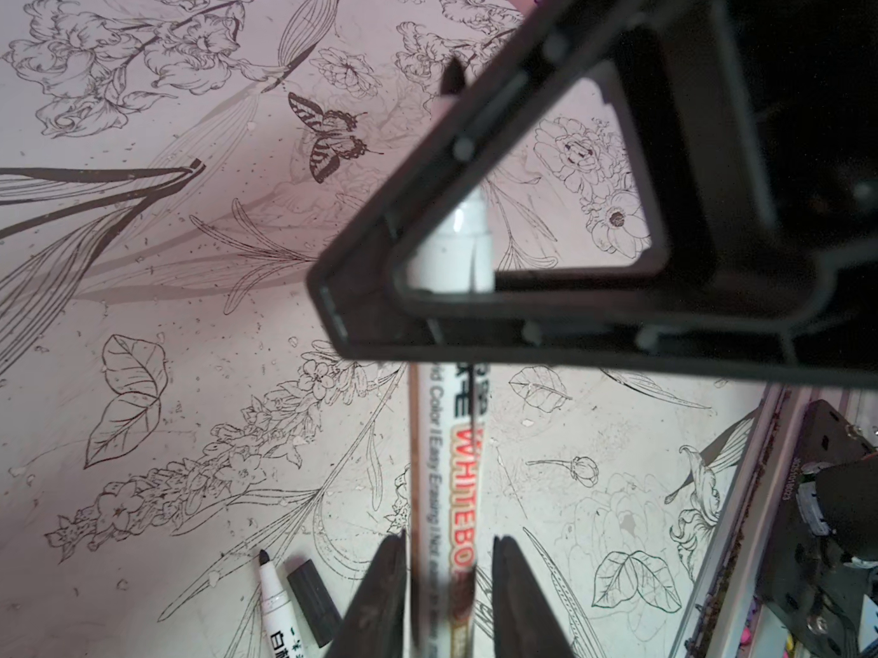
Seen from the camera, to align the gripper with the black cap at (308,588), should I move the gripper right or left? left
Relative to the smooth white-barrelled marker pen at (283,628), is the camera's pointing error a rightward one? yes
